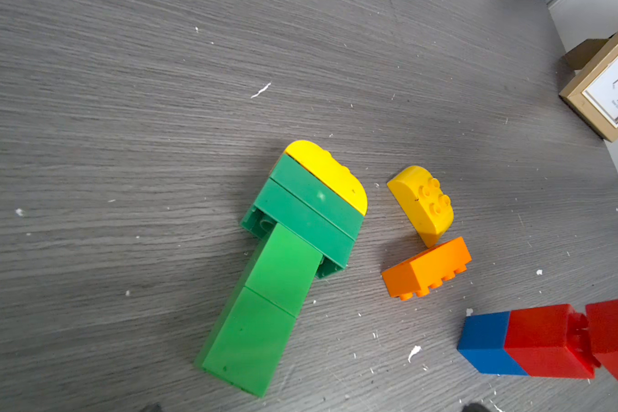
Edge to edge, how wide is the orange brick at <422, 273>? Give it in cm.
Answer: Around 2.4 cm.
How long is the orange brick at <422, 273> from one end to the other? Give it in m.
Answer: Around 0.067 m.
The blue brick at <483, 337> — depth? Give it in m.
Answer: Around 0.233 m.
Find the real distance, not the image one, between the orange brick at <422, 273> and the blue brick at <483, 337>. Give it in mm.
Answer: Around 79 mm.
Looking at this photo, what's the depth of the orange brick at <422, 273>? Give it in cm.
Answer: Around 20.5 cm.
